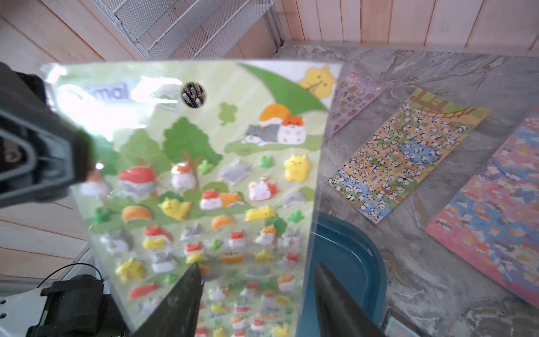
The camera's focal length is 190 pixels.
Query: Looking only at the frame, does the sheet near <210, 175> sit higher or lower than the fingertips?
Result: In the frame, the sheet near <210, 175> appears higher than the fingertips.
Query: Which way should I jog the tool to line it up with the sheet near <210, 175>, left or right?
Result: The answer is left.
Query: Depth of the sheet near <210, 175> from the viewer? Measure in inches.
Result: I'd estimate 2.8 inches.
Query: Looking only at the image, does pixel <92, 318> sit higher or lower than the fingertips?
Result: Pixel <92, 318> is lower in the image.
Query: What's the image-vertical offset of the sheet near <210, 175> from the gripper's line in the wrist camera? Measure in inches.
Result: Target offset 2.1 inches up.
